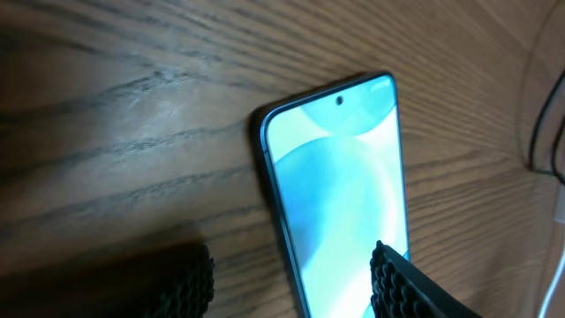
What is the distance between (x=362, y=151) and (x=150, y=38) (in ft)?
0.30

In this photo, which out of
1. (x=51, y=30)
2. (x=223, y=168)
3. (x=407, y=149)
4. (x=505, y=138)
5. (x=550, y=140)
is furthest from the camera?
(x=550, y=140)

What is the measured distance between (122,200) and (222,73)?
0.161 ft

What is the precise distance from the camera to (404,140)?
0.528 ft

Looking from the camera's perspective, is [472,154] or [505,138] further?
[505,138]

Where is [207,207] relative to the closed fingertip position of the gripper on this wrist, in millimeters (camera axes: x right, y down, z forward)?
(-25, -17, 3)

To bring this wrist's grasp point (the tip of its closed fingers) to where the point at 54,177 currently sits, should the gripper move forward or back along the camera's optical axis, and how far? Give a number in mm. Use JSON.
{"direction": "back", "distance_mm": 23}

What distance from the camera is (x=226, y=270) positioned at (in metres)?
0.11

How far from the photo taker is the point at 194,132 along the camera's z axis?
0.09m

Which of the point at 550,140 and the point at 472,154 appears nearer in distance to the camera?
the point at 472,154

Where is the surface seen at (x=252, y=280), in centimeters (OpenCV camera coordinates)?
(-1.2, 4.8, 11.3)

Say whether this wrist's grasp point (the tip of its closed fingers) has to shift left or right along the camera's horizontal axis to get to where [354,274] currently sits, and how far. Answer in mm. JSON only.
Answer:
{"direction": "right", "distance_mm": 35}

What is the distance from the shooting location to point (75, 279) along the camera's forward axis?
0.255 ft

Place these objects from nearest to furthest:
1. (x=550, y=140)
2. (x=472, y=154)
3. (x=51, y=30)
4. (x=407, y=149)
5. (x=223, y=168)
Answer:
(x=51, y=30), (x=223, y=168), (x=407, y=149), (x=472, y=154), (x=550, y=140)

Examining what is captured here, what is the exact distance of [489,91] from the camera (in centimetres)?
21.9

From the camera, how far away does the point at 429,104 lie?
0.17 m

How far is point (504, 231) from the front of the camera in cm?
29.3

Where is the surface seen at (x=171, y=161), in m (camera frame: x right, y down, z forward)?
(-0.034, 0.001, 0.088)

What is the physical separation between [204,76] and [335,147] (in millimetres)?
57

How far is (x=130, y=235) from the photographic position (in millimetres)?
85

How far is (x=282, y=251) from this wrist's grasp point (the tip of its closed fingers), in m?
0.03

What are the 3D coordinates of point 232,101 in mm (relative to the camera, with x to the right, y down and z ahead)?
(-17, -20, 97)

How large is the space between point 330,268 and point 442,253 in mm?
132

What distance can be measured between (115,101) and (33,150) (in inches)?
0.87

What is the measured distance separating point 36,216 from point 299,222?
0.08 metres

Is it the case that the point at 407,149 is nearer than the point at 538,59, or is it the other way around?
the point at 407,149

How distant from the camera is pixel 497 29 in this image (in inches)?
8.31
